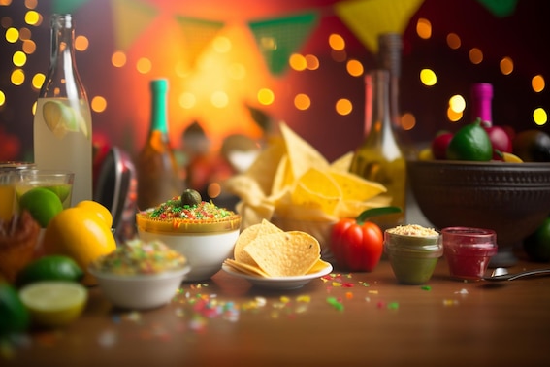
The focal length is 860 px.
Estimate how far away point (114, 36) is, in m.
1.50
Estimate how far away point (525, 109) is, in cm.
142.5
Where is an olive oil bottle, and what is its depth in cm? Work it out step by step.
Pixel: (381, 149)
Endpoints: (373, 71), (391, 226)
Size in the image = sqrt((391 - 373)^2 + (226 - 71)^2) = 156 px
Physical size ≈ 22.6 cm
Depth = focal length * physical size / size in the image = 860 * 22.6 / 156 = 124.6 cm
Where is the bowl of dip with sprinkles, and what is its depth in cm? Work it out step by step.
Pixel: (192, 231)
Endpoints: (140, 211), (233, 250)
Size in the image = sqrt((233 - 140)^2 + (250 - 211)^2) = 101 px
Physical size ≈ 11.6 cm
Depth = focal length * physical size / size in the image = 860 * 11.6 / 101 = 98.8 cm
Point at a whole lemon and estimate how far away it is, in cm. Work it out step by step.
Pixel: (79, 238)
Endpoints: (50, 220), (108, 253)
Size in the image = sqrt((108 - 50)^2 + (253 - 220)^2) = 67 px
Physical size ≈ 7.3 cm
Depth = focal length * physical size / size in the image = 860 * 7.3 / 67 = 93.7 cm
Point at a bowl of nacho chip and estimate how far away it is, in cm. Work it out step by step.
Pixel: (302, 188)
Endpoints: (228, 179), (389, 202)
Size in the image = sqrt((389 - 228)^2 + (202 - 179)^2) = 163 px
Physical size ≈ 22.1 cm
Depth = focal length * physical size / size in the image = 860 * 22.1 / 163 = 116.6 cm
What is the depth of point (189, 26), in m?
1.52
